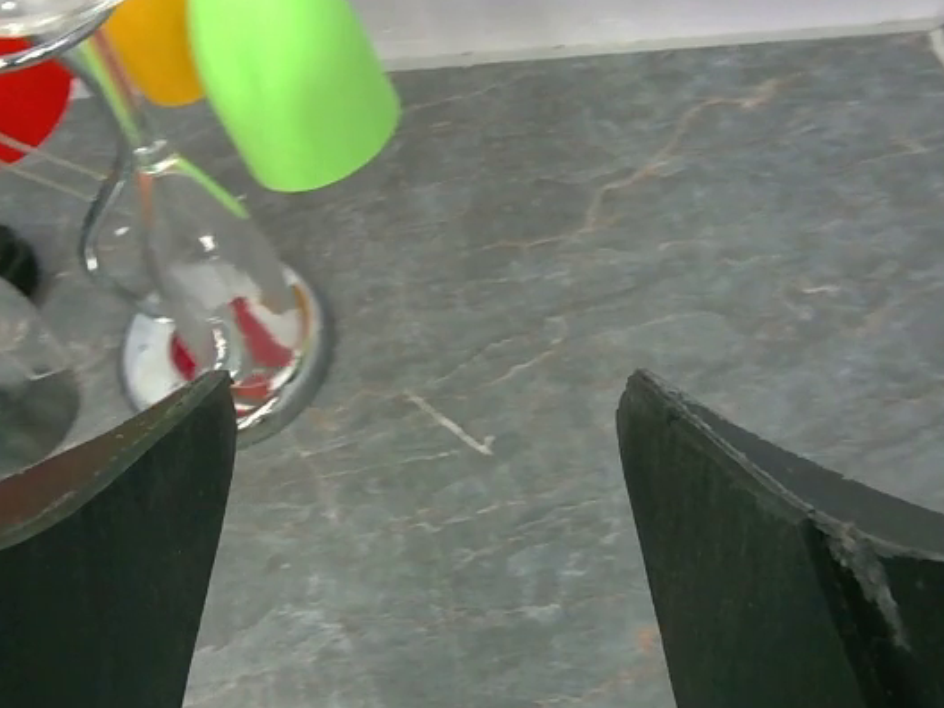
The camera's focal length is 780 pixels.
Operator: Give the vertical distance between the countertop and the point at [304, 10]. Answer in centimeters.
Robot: 25.0 centimeters
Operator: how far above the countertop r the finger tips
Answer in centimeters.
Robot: 32.2 centimeters
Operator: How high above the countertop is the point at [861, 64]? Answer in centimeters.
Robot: 0.0 centimeters
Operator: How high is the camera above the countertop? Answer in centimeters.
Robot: 45.9 centimeters
